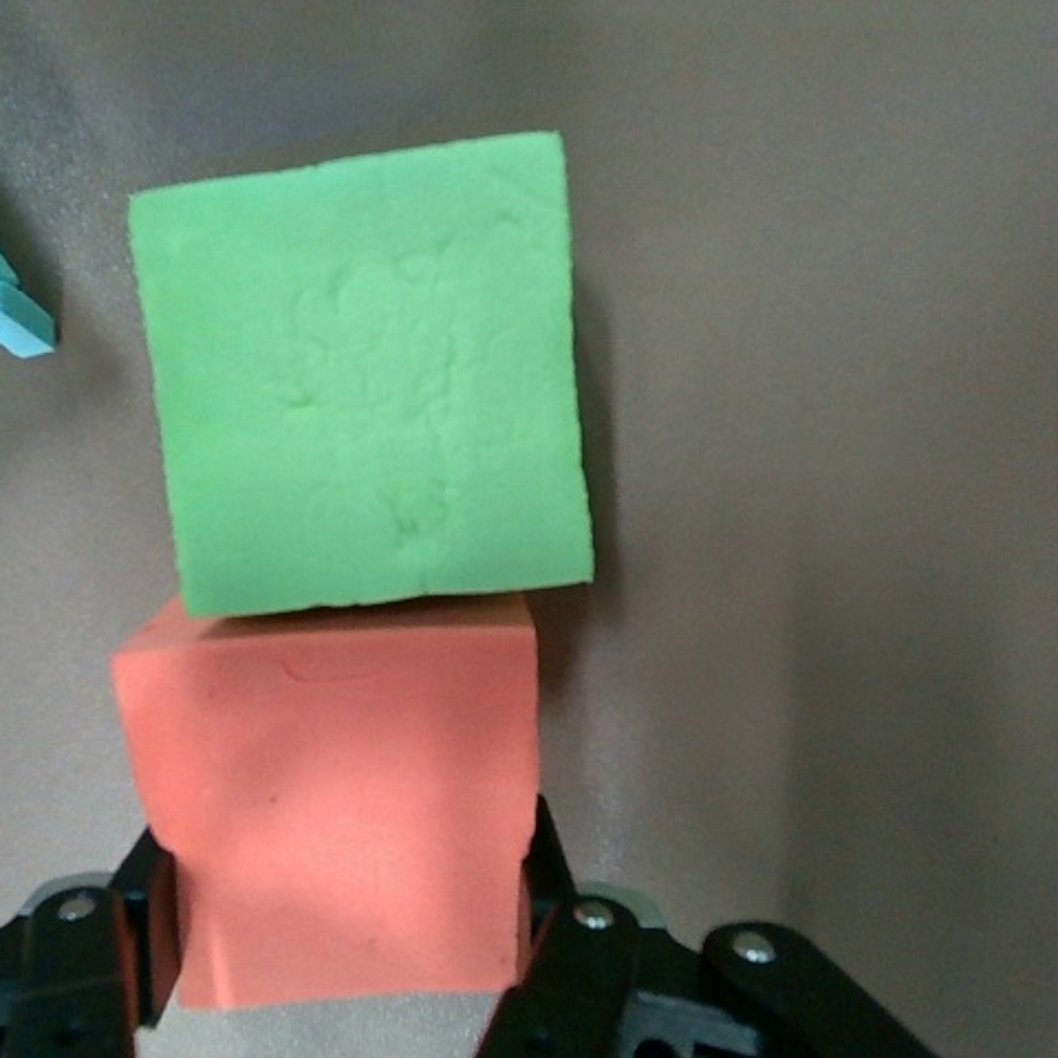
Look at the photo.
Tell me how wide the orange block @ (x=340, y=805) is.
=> I'd put it at 5.7cm.
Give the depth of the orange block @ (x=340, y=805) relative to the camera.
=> Estimated at 12.2cm.
